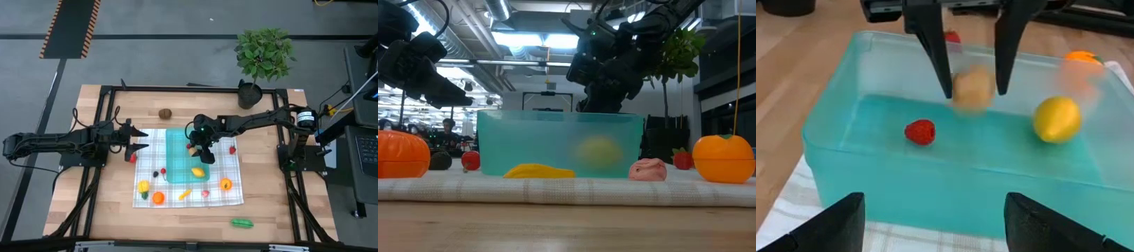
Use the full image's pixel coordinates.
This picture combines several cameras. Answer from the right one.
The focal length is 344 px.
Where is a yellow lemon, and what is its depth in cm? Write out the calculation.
Pixel: (1058, 119)
Opposite edges: (1057, 96), (1057, 143)
Size in the image = 143 − 96 = 47 px
True size ≈ 4.5 cm
Distance = focal length × true size / size in the image = 344 × 4.5 / 47 = 32.9 cm
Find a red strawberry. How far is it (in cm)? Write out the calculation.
Pixel: (921, 131)
Opposite edges: (904, 132), (935, 132)
Size in the image = 935 − 904 = 31 px
True size ≈ 2.8 cm
Distance = focal length × true size / size in the image = 344 × 2.8 / 31 = 31.1 cm
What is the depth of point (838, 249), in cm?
7.8
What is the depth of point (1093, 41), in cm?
60.9
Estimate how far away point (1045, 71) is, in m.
0.348
